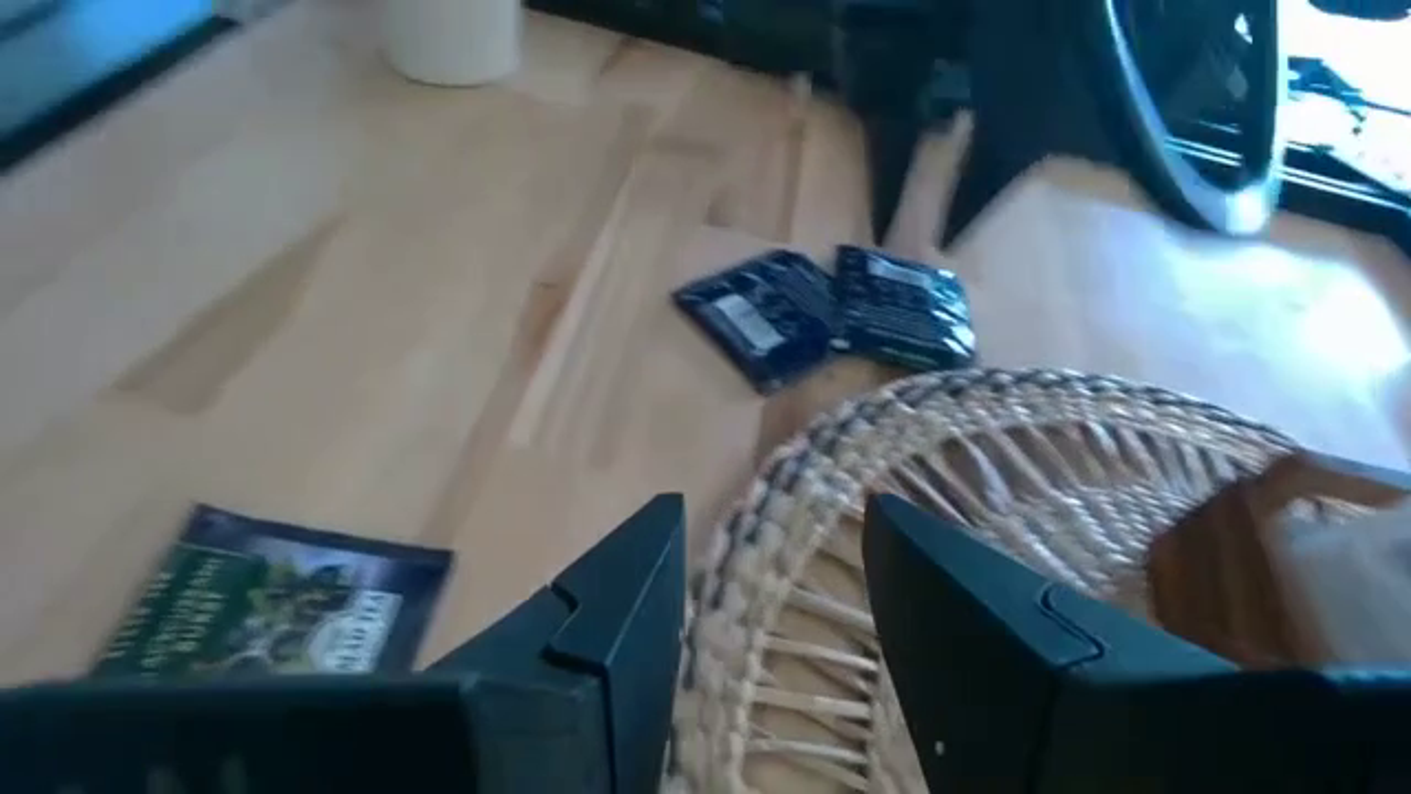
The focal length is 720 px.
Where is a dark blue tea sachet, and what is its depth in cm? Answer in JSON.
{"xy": [905, 309], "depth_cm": 32.8}
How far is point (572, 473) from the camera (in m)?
0.24
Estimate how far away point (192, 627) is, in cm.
18.8
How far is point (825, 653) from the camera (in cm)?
21.4
